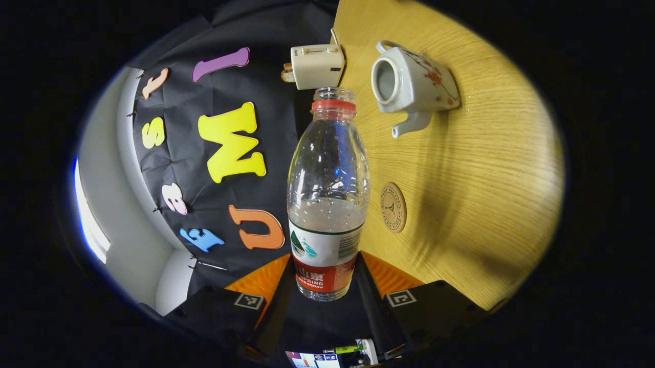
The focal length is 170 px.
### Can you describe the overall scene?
A gripper holds a clear plastic bottle with a red and white label in front of a wood-grain surface. A white teapot-like vessel with a floral pattern, a small toaster and a coaster are nearby. Colourful letters are fixed to a black backdrop on the left.

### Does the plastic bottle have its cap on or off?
The cap is off

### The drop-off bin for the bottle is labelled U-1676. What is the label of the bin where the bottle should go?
U-1676

### How much more distant than the tilted bottle seen at (327, 194) is the spot at (237, 150)? [millimeters] A rough figure will do.
498

### The spot at (355, 145) vs the spot at (240, 113): is the first one farther from the camera? Reply YES or NO.
NO.

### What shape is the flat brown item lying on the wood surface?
Round, like a disc

